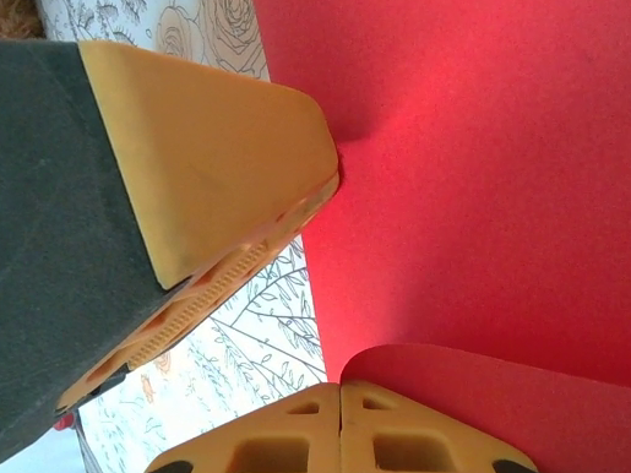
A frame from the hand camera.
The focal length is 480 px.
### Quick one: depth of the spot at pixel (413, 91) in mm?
80

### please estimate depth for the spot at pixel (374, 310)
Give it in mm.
100

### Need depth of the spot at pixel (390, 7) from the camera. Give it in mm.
80

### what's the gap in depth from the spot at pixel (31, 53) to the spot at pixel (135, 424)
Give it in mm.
265

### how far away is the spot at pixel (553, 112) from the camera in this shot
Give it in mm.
62

